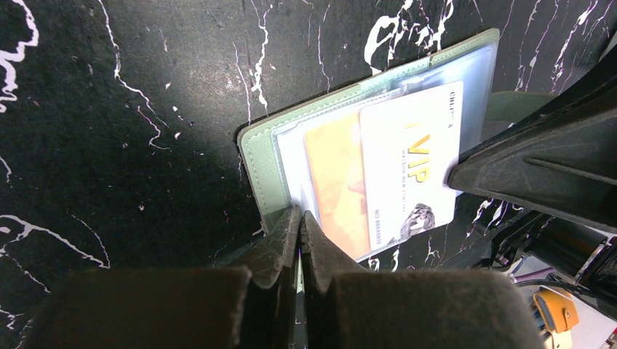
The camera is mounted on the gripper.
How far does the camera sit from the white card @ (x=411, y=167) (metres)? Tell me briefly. The white card @ (x=411, y=167) is at a depth of 0.160 metres.
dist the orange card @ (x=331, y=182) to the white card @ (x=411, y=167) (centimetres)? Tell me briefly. The 3D distance between the orange card @ (x=331, y=182) and the white card @ (x=411, y=167) comes to 4.5 centimetres.
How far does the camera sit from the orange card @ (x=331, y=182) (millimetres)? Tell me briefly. Along the camera's viewing axis, the orange card @ (x=331, y=182) is 147 millimetres out.
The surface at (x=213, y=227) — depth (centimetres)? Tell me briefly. The surface at (x=213, y=227) lies at roughly 13.2 centimetres from the camera.
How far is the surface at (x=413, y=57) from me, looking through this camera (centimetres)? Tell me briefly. The surface at (x=413, y=57) appears at a camera distance of 15.0 centimetres.
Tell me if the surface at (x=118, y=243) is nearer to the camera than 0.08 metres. no
